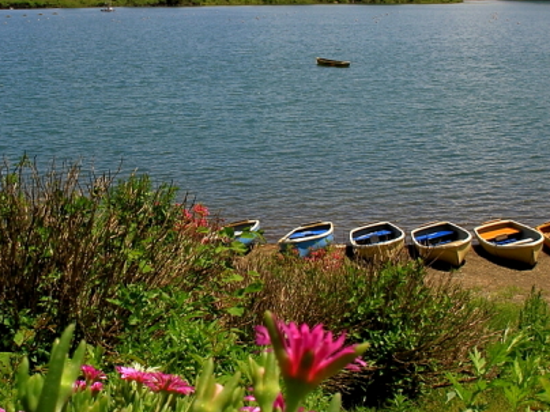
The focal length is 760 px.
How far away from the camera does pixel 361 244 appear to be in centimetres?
1440

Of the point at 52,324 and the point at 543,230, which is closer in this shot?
the point at 52,324

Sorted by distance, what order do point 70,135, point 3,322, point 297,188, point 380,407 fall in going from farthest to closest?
point 70,135, point 297,188, point 380,407, point 3,322

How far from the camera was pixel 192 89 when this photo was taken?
35.4 metres

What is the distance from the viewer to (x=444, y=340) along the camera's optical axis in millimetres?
7255

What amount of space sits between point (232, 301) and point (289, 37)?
197 ft

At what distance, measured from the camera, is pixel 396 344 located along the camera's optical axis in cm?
695

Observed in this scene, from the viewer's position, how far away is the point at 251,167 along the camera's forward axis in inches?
831

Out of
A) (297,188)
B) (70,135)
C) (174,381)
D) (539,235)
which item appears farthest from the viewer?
(70,135)

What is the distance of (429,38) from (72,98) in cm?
4011

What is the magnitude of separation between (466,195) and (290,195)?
449cm

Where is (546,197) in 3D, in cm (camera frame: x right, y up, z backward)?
(678, 23, -1959)

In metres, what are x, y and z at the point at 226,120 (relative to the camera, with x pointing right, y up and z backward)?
(-1.78, 3.15, -27.75)

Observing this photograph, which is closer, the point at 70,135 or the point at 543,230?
the point at 543,230

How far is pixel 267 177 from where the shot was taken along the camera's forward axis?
2021cm

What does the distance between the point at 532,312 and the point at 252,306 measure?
12.2 ft

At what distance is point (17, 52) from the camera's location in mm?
51494

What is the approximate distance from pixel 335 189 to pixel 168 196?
1310 cm

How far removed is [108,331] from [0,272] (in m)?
0.83

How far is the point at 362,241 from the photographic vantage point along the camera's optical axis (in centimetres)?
1458

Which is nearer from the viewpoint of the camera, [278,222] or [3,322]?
[3,322]

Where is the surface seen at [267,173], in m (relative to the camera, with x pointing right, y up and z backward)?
(-0.21, 0.89, -20.59)

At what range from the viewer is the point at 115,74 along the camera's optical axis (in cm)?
4040
